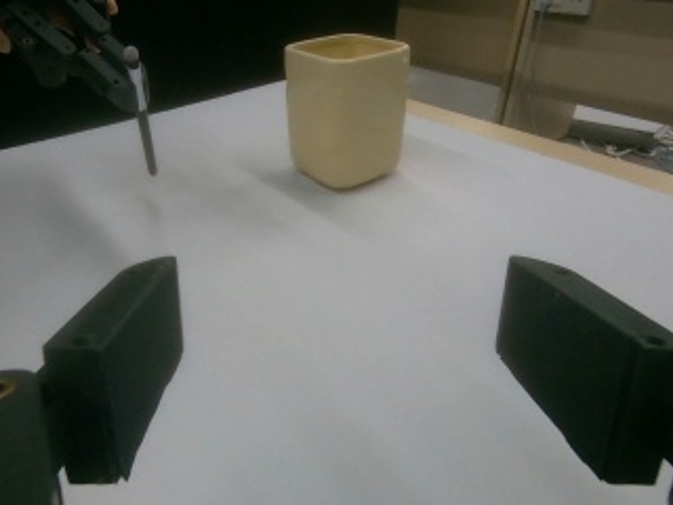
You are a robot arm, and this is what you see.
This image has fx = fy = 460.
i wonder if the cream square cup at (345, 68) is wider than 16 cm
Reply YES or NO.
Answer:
NO
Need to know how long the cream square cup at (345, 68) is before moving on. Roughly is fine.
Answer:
14 cm
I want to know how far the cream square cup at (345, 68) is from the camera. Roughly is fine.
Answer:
34 cm
